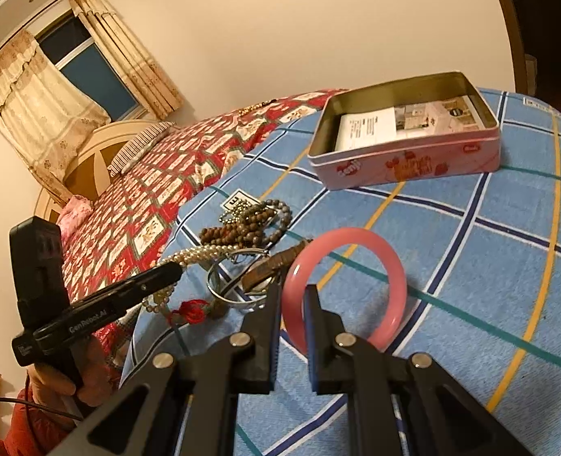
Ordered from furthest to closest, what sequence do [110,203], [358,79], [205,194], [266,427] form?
[358,79], [110,203], [205,194], [266,427]

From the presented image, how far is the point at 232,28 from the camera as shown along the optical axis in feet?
4.458

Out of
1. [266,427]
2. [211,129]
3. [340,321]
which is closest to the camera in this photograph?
[340,321]

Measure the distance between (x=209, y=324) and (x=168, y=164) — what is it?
800 millimetres

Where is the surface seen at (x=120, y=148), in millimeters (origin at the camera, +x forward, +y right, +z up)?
(1726, -1361, 671)

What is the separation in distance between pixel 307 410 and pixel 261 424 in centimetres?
3.5

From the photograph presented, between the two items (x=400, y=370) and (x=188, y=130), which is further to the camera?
(x=188, y=130)

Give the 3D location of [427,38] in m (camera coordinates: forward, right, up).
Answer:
(0.768, 0.692, 0.908)

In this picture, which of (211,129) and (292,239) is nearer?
(292,239)

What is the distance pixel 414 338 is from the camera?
0.418 ft

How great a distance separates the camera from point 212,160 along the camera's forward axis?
0.515m

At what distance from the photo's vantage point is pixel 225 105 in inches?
86.34

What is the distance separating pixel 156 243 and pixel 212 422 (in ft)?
1.415

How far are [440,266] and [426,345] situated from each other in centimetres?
5.7

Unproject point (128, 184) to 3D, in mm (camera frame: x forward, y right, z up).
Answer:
(1148, -818, 233)

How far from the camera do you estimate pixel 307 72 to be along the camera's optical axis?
1.395m

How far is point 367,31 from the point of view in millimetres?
940

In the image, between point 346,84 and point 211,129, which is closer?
point 211,129

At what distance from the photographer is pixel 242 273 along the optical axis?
24.7 cm

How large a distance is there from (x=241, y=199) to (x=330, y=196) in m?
0.133

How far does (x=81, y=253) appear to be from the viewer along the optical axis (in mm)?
837

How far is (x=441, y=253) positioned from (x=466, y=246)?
0.070 feet

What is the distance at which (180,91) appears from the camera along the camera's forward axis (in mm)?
1987
